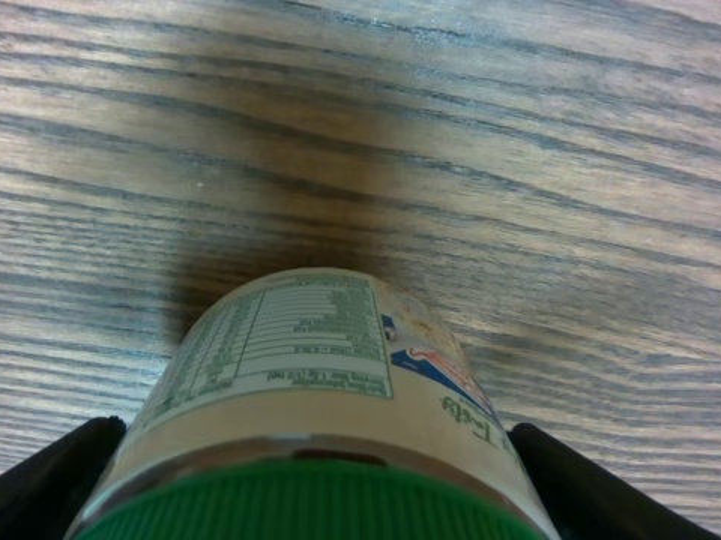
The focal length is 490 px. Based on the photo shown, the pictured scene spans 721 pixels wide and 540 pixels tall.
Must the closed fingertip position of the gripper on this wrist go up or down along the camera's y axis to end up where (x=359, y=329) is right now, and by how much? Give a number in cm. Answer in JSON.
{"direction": "up", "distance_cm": 2.5}

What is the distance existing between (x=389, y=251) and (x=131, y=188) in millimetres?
56

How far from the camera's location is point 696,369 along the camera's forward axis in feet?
0.39

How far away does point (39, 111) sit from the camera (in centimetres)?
9.1

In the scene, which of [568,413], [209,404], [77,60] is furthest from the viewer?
[568,413]

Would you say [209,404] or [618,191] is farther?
[618,191]

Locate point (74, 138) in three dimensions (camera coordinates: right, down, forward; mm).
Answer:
(-58, -27, 93)

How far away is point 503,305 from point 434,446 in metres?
0.06

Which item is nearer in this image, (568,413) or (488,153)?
(488,153)

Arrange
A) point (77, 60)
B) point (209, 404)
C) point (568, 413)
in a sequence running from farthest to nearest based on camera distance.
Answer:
point (568, 413) → point (77, 60) → point (209, 404)

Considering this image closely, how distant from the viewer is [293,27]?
0.09 metres

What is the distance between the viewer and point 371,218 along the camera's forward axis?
4.02 inches

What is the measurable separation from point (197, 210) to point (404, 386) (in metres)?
0.06

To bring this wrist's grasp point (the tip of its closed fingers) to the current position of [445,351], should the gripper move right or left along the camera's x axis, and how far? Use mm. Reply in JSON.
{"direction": "right", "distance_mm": 23}

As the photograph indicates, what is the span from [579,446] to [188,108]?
0.12 metres

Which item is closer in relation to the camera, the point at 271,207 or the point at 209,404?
the point at 209,404

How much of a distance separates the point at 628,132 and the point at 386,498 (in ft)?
0.28

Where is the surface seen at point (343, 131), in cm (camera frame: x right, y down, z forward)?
(-0.4, -2.7, 9.6)

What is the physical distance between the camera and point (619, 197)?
104 millimetres

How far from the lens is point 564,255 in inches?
4.23

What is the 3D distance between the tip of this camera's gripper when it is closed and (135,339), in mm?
49

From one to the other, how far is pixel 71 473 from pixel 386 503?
0.175 feet

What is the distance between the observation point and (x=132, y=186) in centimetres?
9.7

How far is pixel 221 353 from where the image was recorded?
74 millimetres

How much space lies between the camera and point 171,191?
98mm

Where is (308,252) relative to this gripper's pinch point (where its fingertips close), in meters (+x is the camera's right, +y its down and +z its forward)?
(-0.002, -0.038, 0.009)

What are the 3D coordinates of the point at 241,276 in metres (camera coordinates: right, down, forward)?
(-0.026, 0.001, 0.105)
